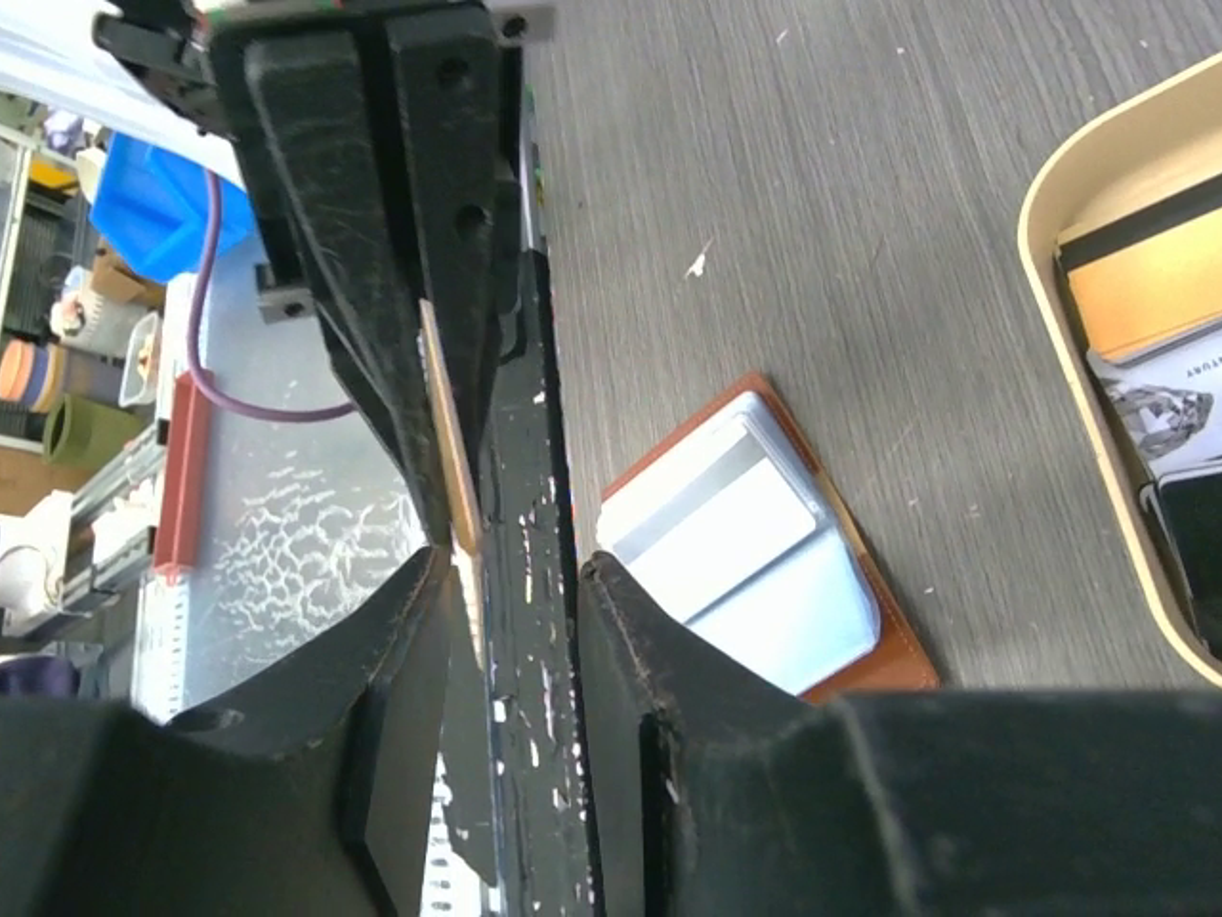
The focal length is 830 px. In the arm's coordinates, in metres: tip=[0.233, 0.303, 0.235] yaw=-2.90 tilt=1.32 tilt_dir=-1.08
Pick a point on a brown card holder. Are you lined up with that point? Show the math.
Brown card holder: at (892, 669)
Spot straight below the gripper: (914, 664)
Error right in the picture ≈ -0.007 m
Error up in the picture ≈ -0.001 m
Picture right, in the arm's axes = (cos(yaw), sin(yaw)) = (cos(-2.90), sin(-2.90)) = (-0.971, -0.239)
Picture up, in the arm's axes = (-sin(yaw), cos(yaw)) = (0.239, -0.971)
Move = error right × picture right + error up × picture up = -0.007 × (-0.971, -0.239) + (-0.001) × (0.239, -0.971) = (0.007, 0.003) m
New position = tip + move = (0.233, 0.303) + (0.007, 0.003) = (0.240, 0.306) m
Length of the move = √(0.007² + 0.003²) = 0.008 m
Lined up (within 0.02 m)? 0.008 < 0.02, so yes
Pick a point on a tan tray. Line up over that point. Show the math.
Tan tray: at (1140, 153)
Spot straight below the gripper: (914, 664)
Error right in the picture ≈ 0.103 m
Error up in the picture ≈ 0.153 m
Picture right, in the arm's axes = (cos(yaw), sin(yaw)) = (cos(-2.90), sin(-2.90)) = (-0.971, -0.239)
Picture up, in the arm's axes = (-sin(yaw), cos(yaw)) = (0.239, -0.971)
Move = error right × picture right + error up × picture up = 0.103 × (-0.971, -0.239) + 0.153 × (0.239, -0.971) = (-0.063, -0.173) m
New position = tip + move = (0.233, 0.303) + (-0.063, -0.173) = (0.170, 0.130) m
Length of the move = √((-0.063)² + (-0.173)²) = 0.184 m
Lined up before the move (within 0.02 m)? 0.184 ≥ 0.02, so no
